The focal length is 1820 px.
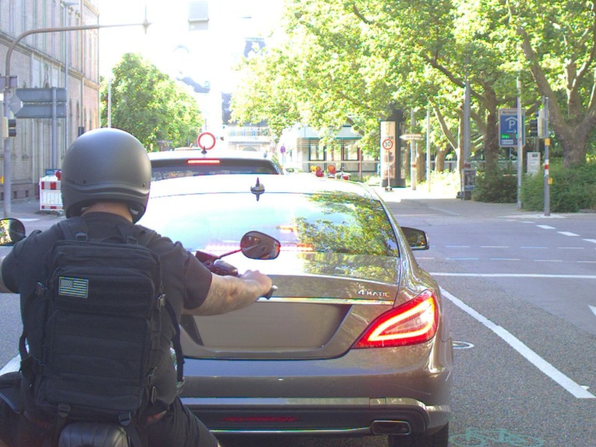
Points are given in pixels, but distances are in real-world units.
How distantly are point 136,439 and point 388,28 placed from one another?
68.2 meters

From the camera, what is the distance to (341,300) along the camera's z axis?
805 centimetres

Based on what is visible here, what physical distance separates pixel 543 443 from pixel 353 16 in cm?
6756

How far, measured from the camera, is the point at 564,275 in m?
25.0

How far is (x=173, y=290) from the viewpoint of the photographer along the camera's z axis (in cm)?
505

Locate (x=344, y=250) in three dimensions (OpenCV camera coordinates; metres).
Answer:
(0.21, 0.12, 8.26)

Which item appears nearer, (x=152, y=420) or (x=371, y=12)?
(x=152, y=420)

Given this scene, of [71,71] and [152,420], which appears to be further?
[71,71]

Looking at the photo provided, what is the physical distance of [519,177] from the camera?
235 feet

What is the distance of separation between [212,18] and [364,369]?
44288 mm

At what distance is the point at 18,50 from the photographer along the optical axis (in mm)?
62556

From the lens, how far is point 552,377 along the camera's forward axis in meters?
13.0

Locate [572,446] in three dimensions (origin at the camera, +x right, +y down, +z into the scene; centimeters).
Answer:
(150, 121, 997)

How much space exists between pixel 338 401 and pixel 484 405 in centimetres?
375

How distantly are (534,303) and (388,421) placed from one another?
12288 mm

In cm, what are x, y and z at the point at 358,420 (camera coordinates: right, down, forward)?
(26, 85, 788)

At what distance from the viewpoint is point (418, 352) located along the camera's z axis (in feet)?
26.5

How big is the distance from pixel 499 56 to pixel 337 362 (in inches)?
2433

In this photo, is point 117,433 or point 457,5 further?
point 457,5

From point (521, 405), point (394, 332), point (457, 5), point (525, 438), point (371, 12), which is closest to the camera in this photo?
point (394, 332)

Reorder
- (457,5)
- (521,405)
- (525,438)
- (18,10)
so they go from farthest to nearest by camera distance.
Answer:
(457,5)
(18,10)
(521,405)
(525,438)

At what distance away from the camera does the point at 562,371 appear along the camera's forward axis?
13422 mm

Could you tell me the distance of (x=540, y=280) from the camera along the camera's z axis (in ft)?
78.2
